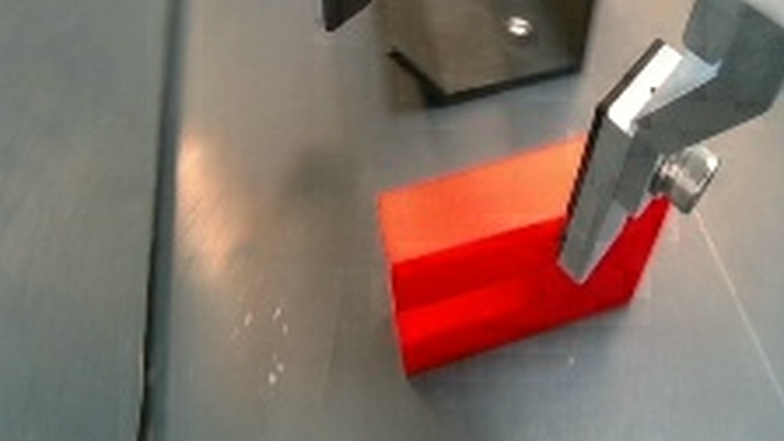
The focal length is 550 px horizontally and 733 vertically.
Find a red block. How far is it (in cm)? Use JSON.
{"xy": [470, 257], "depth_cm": 18.1}
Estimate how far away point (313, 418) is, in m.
0.220
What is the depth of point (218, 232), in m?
0.262
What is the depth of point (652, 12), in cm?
31.6
